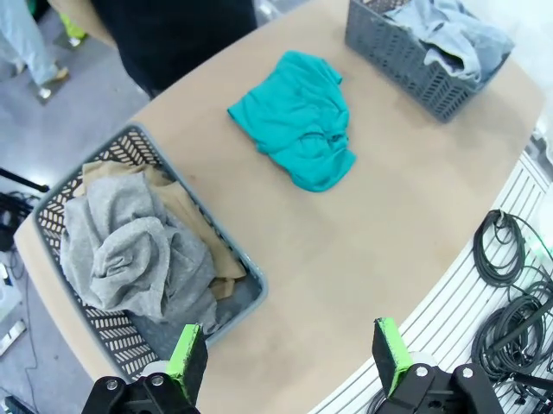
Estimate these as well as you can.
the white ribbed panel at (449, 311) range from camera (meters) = 0.579
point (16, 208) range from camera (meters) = 1.359
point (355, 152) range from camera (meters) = 0.521
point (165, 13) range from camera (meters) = 0.500
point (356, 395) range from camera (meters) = 0.537
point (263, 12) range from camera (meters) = 1.698
